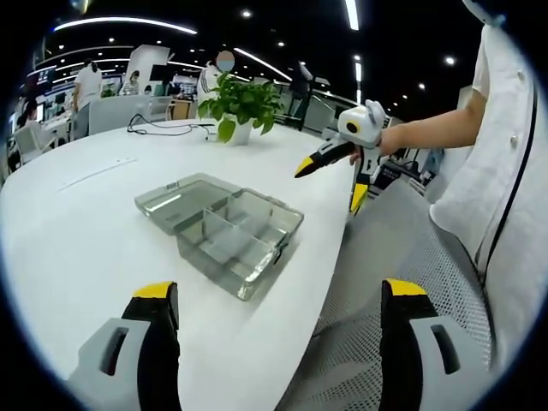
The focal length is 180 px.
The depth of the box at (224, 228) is 8.7 inches.
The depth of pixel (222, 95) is 23.8 inches.
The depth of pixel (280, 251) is 8.4 inches.
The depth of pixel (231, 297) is 7.2 inches.
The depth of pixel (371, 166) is 11.4 inches.
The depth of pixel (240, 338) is 5.6 inches.
